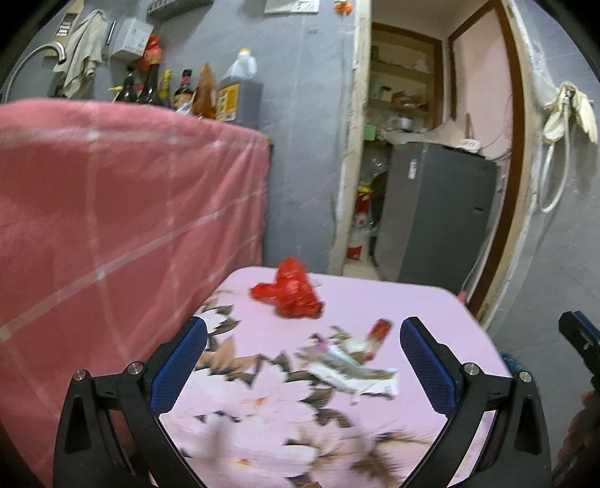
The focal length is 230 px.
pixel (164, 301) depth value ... 22.6 cm
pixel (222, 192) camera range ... 33.8 cm
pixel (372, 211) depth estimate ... 158.4 cm
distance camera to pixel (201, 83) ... 41.1 cm
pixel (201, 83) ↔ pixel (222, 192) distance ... 35.0 cm
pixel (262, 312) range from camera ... 31.5 cm
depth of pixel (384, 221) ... 138.3 cm
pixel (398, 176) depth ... 117.0 cm
